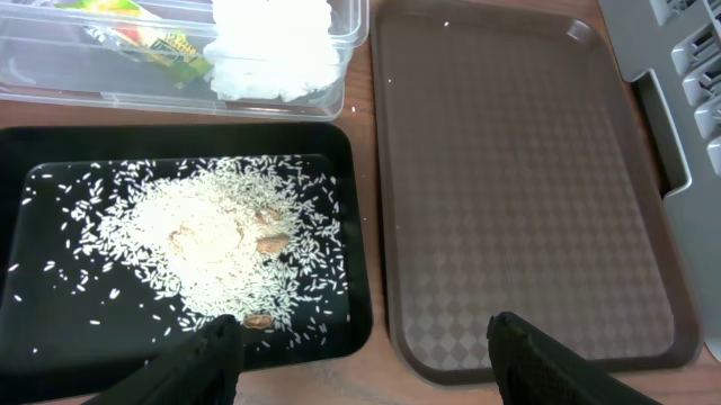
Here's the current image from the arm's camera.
Looking at this wrist-camera photo, should the end effector go up or down to be pointed right at the black tray near <79, 363>?
(A) down
(B) up
(A) down
Compute the distance along the gripper's forward axis from the finger tips to the black tray near <79, 363>.
(A) 0.441 metres
(B) 0.214 metres
(C) 0.104 metres
(C) 0.104 metres
You're trying to reach the black tray near <79, 363>. Move left or right?
(A) right
(B) left
(B) left
